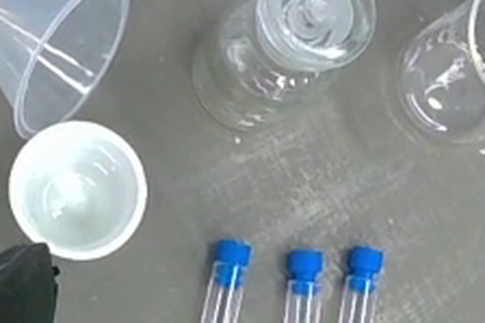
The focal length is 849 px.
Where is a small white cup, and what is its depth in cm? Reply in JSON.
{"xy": [78, 189], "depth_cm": 28.8}
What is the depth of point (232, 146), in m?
0.340
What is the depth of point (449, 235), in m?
0.362
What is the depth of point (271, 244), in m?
0.338
